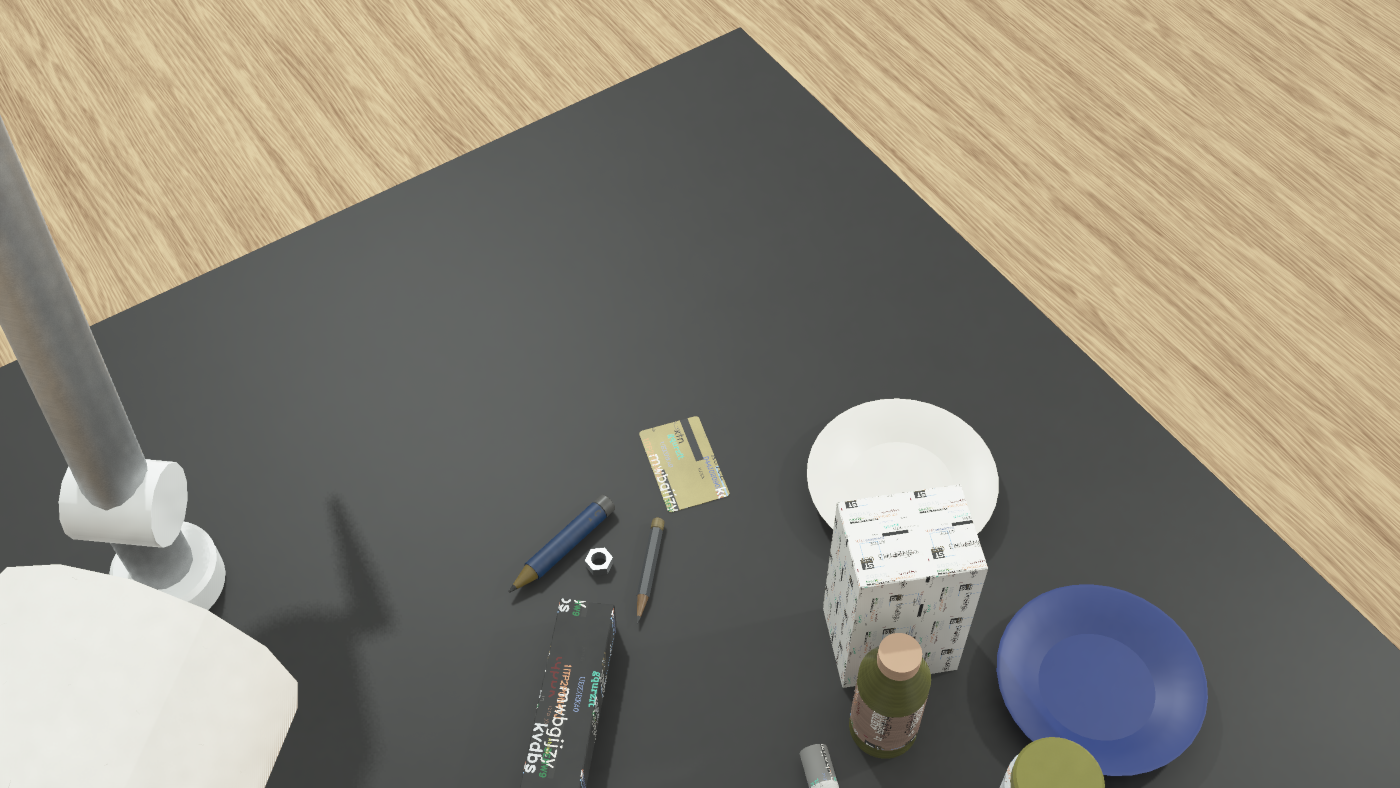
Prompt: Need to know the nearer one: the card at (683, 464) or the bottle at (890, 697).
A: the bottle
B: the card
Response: A

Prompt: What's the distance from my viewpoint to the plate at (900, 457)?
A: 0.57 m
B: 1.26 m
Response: B

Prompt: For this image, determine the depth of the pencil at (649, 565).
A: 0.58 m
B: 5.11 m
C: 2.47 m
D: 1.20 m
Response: D

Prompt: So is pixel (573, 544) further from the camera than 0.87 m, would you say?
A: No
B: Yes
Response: B

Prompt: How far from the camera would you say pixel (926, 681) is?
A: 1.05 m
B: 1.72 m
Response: A

